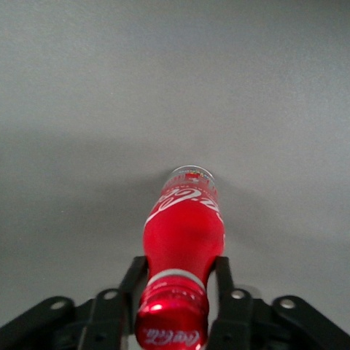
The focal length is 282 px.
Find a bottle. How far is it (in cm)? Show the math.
Position in the image: (183, 251)
Edges: (145, 255), (214, 261)
Apparent span = sqrt((214 - 145)^2 + (261 - 255)^2) = 69 px
Real span: about 3.7 cm
Distance = focal length * real span / apparent span = 282 * 3.7 / 69 = 15.1 cm
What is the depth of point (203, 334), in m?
0.11
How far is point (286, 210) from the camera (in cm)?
28.9
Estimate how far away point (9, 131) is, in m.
0.27
